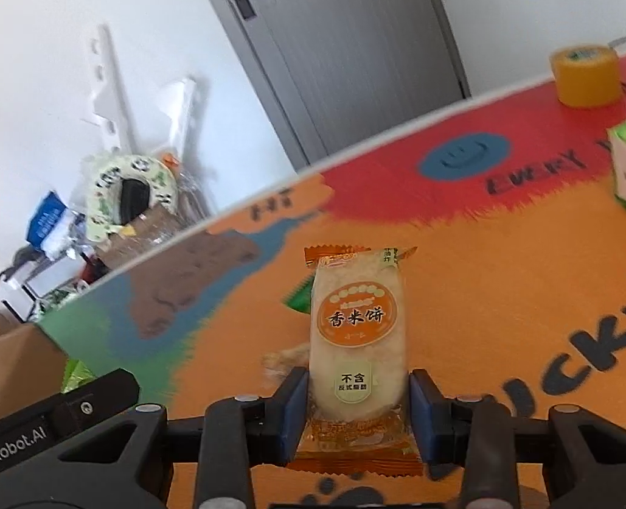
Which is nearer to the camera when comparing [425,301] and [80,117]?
[425,301]

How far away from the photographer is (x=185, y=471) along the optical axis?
9.52 inches

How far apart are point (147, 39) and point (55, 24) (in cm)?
44.0

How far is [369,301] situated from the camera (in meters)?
0.152

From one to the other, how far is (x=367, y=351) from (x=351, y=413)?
0.068 feet

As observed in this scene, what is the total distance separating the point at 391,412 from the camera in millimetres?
127

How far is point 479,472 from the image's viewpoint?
6.4cm

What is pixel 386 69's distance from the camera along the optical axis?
1807 mm

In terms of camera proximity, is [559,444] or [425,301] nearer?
[559,444]

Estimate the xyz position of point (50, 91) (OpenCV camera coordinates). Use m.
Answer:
(-1.156, -0.707, 1.652)

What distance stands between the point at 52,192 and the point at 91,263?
396 mm

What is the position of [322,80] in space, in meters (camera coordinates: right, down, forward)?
(0.030, -0.724, 1.807)

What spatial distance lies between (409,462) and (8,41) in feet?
7.167

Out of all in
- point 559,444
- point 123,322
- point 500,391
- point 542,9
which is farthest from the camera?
point 542,9

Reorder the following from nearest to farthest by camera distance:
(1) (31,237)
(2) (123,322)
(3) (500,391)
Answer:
(3) (500,391) < (2) (123,322) < (1) (31,237)

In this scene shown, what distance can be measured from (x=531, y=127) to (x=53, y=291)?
2014 millimetres

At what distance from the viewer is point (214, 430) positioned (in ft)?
0.273

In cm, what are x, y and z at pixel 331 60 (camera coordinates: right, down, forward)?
(6.5, -80.0, 176.4)

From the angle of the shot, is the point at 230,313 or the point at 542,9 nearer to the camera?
the point at 230,313

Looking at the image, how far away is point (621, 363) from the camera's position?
192 mm

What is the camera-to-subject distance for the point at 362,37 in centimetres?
172.6

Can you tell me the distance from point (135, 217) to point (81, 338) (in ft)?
4.339

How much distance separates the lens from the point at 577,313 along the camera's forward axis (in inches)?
9.01
